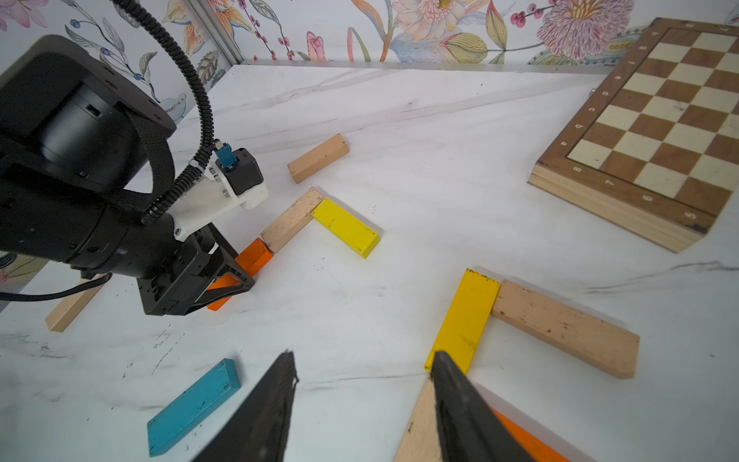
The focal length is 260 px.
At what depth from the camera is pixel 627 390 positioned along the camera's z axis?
0.181m

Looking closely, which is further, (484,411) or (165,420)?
(165,420)

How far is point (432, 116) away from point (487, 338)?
273 mm

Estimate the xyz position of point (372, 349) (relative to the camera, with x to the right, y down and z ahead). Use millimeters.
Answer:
(11, 111, 240)

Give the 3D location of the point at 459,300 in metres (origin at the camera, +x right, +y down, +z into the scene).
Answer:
(0.086, 0.064, 0.226)

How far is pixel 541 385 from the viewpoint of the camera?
19.5 cm

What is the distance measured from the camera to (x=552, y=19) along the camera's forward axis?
34.3 cm

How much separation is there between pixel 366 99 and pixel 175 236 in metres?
0.332

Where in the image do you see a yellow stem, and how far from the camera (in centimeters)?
(466, 320), 21.7 centimeters

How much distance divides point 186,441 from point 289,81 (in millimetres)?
538

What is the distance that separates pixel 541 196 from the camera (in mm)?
266

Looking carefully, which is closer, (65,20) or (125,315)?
(125,315)

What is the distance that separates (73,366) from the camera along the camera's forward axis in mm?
326

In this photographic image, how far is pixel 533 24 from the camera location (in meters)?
0.356

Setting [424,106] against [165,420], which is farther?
[424,106]

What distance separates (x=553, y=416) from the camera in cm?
18.5

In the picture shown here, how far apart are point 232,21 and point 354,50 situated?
32.0 cm

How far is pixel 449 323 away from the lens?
21.9 centimetres

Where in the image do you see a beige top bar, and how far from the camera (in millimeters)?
[564,328], 196 millimeters
